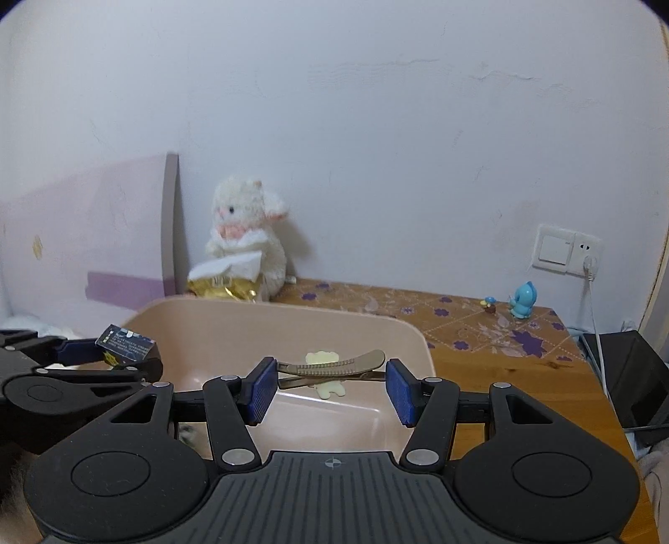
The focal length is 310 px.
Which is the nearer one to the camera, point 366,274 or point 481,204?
point 481,204

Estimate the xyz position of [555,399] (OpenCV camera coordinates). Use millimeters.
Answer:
(303, 142, 327)

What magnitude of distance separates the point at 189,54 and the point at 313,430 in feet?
2.550

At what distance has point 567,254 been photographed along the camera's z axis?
500 millimetres

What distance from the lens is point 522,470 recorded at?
0.047 m

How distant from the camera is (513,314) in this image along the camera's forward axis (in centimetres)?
53.2

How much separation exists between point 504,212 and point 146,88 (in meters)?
0.867

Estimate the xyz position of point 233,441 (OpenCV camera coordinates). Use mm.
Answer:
(-22, 33, 63)

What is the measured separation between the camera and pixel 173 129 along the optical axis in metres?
0.586

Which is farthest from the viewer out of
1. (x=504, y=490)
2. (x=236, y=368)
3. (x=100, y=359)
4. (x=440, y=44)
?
(x=440, y=44)

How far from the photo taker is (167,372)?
0.333 meters

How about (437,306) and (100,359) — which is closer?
(100,359)

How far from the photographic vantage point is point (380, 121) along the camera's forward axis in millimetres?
499

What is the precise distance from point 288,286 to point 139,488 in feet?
1.953

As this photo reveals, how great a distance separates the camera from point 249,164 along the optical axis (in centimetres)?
58.8

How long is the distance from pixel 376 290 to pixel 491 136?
0.379 metres

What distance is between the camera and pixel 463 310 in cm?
55.2

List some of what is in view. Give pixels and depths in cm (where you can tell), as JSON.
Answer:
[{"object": "wall socket", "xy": [564, 250], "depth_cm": 50.0}, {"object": "bin", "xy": [356, 324], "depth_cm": 30.4}, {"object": "brown hair clip", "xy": [334, 366]}, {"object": "small blue figurine", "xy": [522, 299], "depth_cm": 50.8}, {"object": "wooden table", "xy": [522, 376], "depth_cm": 37.6}]
